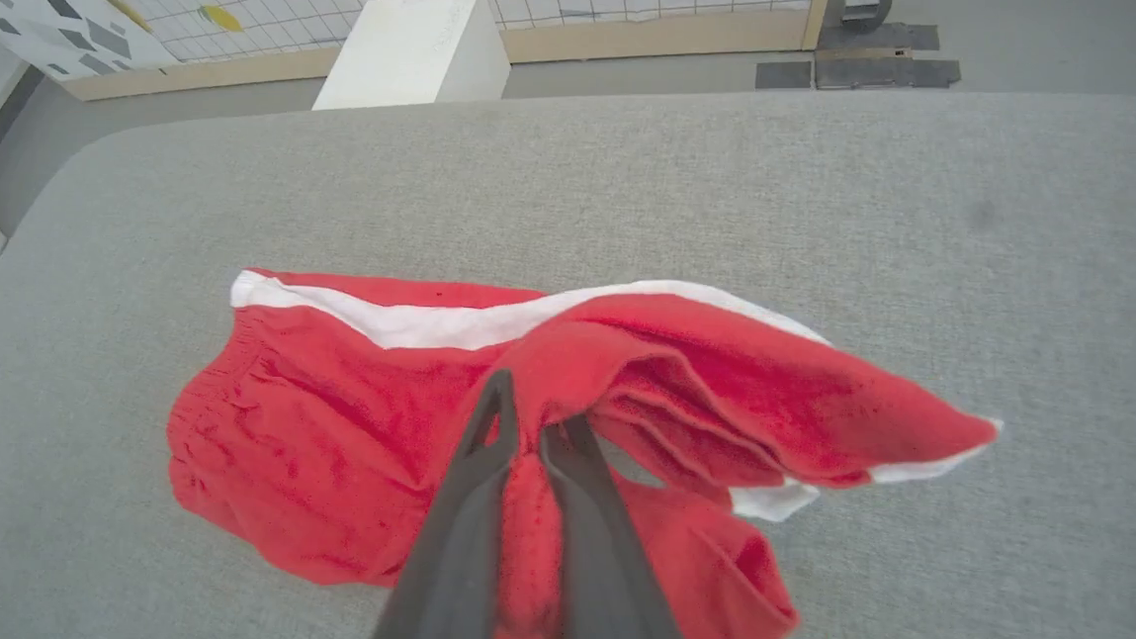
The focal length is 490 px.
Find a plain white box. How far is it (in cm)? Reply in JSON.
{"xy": [423, 49], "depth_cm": 72.5}
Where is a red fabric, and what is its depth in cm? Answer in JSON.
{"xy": [317, 420], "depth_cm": 20.9}
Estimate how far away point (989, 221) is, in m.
0.204
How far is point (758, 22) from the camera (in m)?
0.672
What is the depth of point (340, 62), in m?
0.778
